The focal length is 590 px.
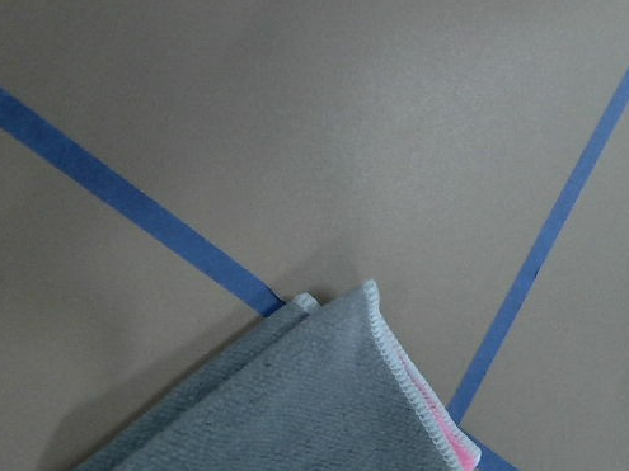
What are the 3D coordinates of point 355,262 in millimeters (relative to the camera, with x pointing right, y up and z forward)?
(16, -11, 235)

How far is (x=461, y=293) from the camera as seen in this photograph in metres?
0.256

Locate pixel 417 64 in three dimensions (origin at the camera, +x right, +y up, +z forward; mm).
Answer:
(43, 72, 246)

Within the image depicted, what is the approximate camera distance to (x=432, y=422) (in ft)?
0.763

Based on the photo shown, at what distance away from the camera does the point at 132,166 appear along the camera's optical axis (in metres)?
0.201

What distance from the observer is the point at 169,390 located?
0.207 metres

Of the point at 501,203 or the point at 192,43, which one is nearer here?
the point at 192,43

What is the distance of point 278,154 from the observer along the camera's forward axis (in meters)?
0.222

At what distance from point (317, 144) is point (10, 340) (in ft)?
0.409

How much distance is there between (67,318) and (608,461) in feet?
0.860

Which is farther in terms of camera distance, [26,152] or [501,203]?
[501,203]

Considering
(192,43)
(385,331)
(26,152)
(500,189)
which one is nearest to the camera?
(26,152)

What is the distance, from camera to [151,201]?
8.02 inches

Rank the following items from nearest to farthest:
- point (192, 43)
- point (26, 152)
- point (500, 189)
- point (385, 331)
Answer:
point (26, 152)
point (192, 43)
point (385, 331)
point (500, 189)

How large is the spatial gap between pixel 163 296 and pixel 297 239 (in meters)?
0.054

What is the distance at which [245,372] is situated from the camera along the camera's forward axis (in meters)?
0.211

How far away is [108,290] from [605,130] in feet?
0.797

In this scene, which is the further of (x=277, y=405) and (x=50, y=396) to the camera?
(x=277, y=405)

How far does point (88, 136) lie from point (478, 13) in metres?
0.172

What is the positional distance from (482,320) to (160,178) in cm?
15.0

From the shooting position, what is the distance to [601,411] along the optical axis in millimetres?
290

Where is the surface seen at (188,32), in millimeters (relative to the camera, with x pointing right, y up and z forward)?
(-44, 71, 208)

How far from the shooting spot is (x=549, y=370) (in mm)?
276
